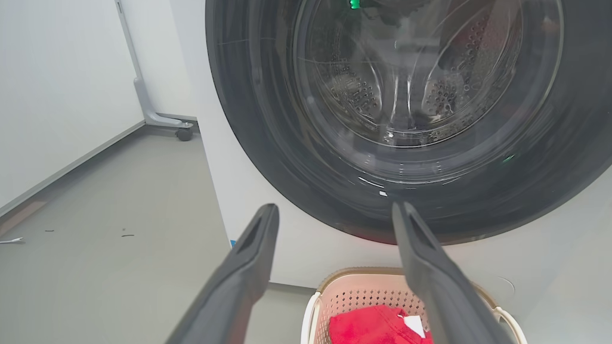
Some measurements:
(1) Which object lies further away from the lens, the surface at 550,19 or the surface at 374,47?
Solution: the surface at 374,47
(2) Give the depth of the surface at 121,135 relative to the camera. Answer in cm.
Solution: 98.6 centimeters
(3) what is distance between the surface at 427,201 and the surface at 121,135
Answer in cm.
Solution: 98.7 centimeters
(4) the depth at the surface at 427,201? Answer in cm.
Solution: 37.1 centimeters
